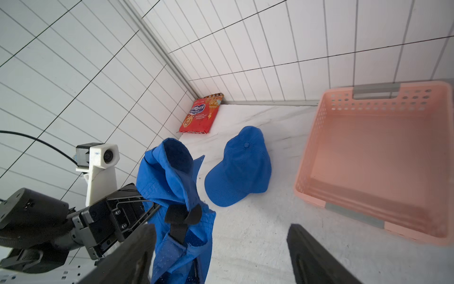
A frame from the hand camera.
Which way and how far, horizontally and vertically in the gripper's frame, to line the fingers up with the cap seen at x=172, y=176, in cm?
6.0 cm left; 3.3 cm down
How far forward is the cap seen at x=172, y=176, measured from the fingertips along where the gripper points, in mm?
roughly 91 mm
